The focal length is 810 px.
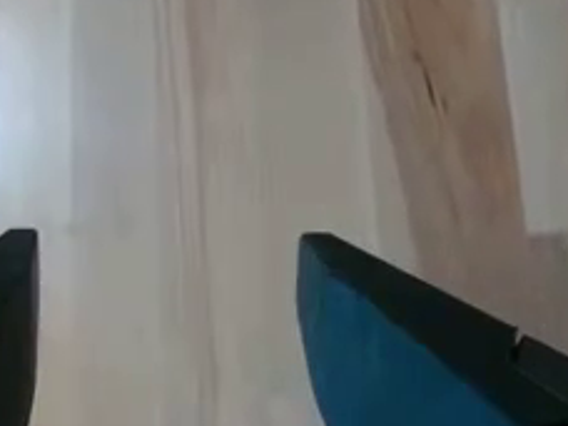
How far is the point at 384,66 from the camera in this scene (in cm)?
29.2

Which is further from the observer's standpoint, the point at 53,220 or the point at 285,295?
the point at 53,220

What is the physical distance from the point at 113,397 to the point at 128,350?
0.020 metres

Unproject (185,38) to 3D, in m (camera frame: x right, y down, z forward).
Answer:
(-0.041, -0.072, 0.332)

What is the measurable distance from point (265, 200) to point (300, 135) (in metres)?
0.027

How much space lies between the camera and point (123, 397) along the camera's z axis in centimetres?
32.4

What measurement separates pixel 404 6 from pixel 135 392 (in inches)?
6.97

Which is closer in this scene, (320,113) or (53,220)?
(320,113)

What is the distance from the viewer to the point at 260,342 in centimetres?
30.1

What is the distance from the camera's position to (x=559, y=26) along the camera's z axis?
0.268 m

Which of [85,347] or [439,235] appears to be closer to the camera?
[439,235]

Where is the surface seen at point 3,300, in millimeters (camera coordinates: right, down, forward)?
(-30, 10, 84)

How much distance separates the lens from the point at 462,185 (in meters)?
0.275

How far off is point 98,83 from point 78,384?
0.429ft

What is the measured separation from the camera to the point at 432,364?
0.078 metres

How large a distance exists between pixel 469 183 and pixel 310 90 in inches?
2.58

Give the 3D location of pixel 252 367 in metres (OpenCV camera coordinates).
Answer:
(-0.013, 0.055, 0.301)

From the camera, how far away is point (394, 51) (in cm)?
29.1

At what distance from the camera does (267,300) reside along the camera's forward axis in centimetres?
30.1

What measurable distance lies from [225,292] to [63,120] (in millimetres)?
116

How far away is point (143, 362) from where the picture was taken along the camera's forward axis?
1.057ft
